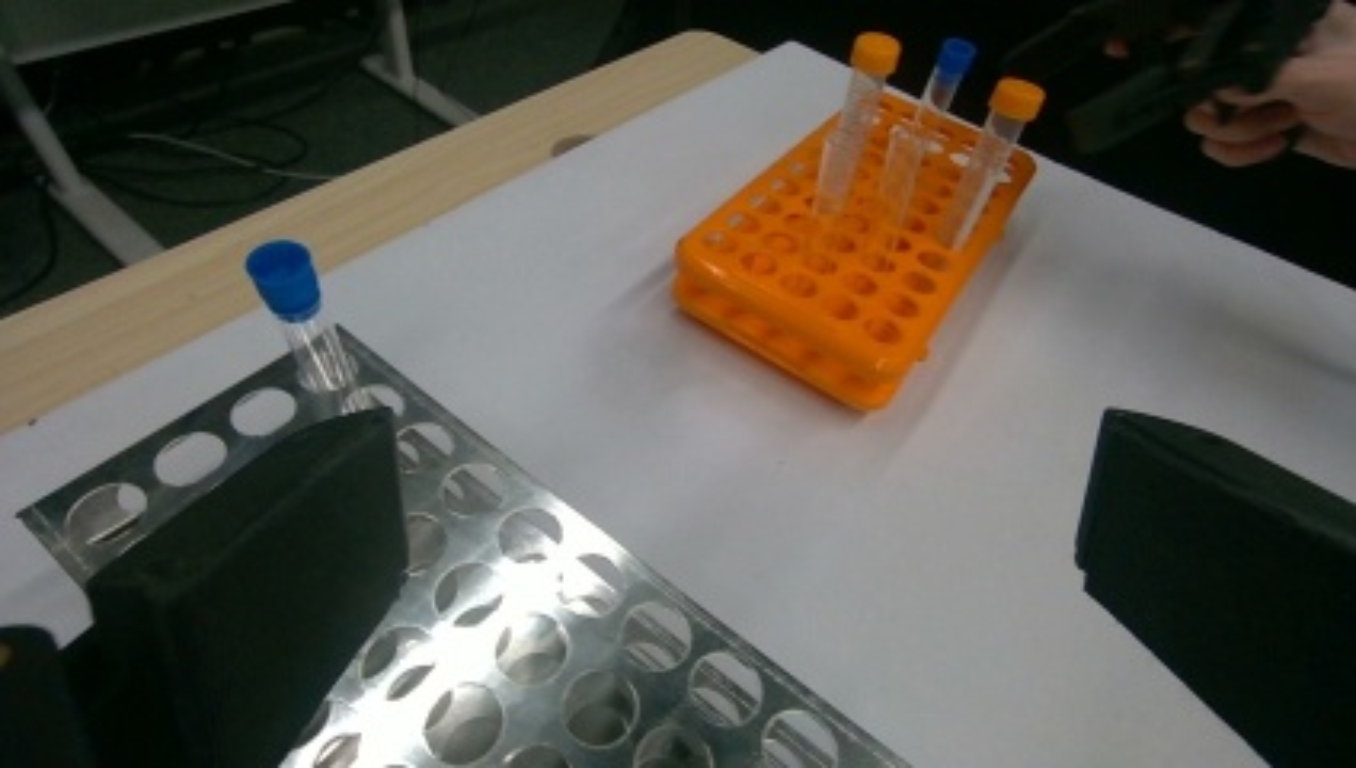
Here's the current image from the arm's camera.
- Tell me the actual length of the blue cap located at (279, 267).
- 2.2 cm
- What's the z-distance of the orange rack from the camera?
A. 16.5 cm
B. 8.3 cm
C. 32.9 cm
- C. 32.9 cm
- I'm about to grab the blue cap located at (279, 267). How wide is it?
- 1.5 cm
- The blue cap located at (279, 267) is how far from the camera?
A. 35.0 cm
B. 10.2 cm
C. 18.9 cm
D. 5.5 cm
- C. 18.9 cm
